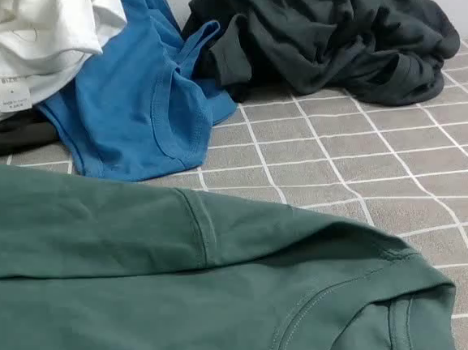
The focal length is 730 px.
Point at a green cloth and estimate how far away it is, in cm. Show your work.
Pixel: (328, 27)
Edges: (183, 31), (456, 31)
Size in the image = 456 − 183 = 273 px
Physical size ≈ 25.6 cm
Depth = focal length × physical size / size in the image = 730 × 25.6 / 273 = 68.5 cm
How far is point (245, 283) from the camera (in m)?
0.417
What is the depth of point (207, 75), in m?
0.645
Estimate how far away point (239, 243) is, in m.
0.433
